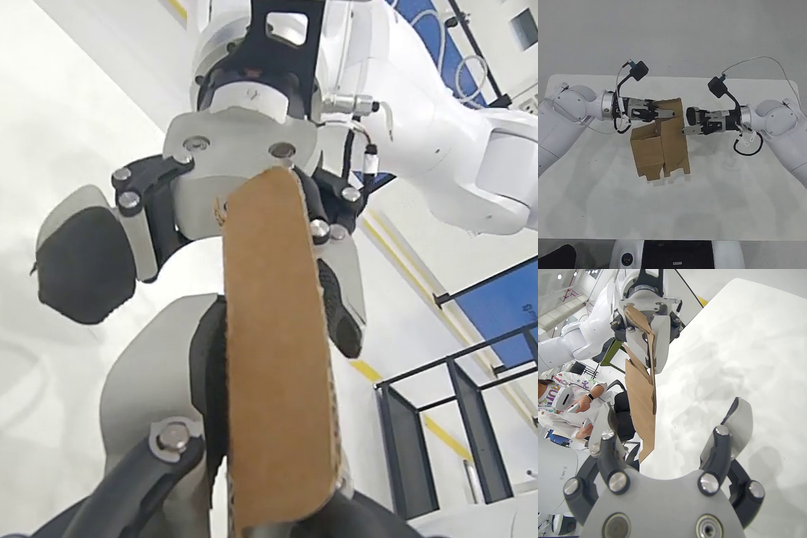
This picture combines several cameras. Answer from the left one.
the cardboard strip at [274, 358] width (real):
23 mm.
